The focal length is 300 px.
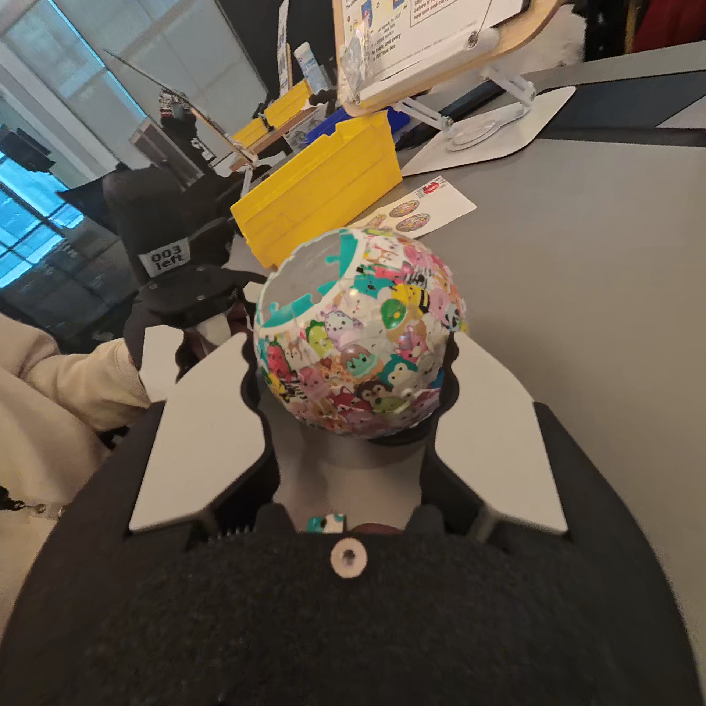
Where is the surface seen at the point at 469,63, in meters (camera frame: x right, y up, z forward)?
(0.127, 0.316, 0.323)

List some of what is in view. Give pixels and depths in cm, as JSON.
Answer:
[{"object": "yellow bin", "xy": [317, 198], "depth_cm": 46.6}, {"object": "printed leaflet", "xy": [428, 210], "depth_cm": 40.5}, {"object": "ball", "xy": [363, 343], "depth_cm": 12.7}, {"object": "white stand", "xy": [477, 126], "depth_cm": 47.0}]

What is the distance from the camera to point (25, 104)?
341.9 cm

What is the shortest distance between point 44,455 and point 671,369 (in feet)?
1.69

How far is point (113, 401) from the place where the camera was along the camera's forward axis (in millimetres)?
360

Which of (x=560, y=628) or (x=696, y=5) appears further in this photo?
(x=696, y=5)

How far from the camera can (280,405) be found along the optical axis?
29.7 cm

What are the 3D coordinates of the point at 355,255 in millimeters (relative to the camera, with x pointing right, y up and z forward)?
(1, 45, 138)

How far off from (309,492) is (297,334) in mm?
139

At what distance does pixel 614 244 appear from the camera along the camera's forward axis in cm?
22.3

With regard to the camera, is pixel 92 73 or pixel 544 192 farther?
pixel 92 73

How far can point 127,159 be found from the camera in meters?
4.13

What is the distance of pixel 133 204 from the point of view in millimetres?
191

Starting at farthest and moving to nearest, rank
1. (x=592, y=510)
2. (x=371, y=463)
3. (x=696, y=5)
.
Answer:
(x=696, y=5) > (x=371, y=463) > (x=592, y=510)

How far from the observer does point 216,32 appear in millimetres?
3630

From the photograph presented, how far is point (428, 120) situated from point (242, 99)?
494.6 cm

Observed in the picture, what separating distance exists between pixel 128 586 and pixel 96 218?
4.626 ft

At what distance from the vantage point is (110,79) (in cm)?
367.4
